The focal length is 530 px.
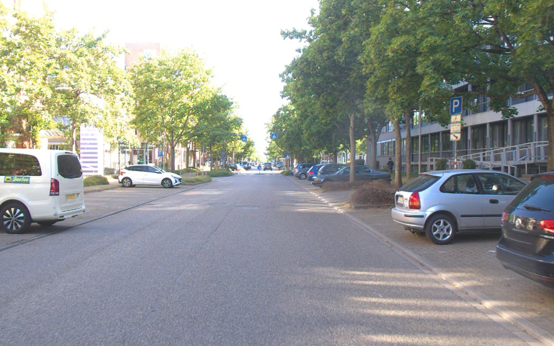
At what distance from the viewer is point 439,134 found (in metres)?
53.5

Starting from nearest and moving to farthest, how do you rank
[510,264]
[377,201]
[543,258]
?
[543,258]
[510,264]
[377,201]

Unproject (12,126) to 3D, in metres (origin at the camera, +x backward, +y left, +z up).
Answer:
(-33.90, 16.90, 2.84)

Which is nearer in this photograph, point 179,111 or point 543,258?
point 543,258

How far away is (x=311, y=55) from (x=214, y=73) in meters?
24.1

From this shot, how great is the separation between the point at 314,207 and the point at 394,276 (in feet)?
39.3

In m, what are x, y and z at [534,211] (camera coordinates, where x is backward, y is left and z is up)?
(-5.73, -2.79, -0.40)

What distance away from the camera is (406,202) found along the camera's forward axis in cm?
1055

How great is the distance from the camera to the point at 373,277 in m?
7.48

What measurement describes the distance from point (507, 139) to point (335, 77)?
21328 millimetres

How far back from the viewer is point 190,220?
14944 mm

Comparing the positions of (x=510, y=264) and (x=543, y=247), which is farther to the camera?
(x=510, y=264)

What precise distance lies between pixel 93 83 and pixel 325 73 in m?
22.7

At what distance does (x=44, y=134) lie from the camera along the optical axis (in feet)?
138

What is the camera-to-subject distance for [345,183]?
29619 mm

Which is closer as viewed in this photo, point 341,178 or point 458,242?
point 458,242

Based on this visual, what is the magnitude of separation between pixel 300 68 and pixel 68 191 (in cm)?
984

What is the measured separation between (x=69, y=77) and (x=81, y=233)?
2230 centimetres

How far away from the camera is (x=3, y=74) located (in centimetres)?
2463

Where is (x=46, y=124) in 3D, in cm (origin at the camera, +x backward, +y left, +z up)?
(-3872, 1686, 337)

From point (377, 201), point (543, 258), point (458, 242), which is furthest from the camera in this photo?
point (377, 201)

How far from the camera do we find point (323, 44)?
18.0 meters

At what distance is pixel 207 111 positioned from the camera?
39.9 m
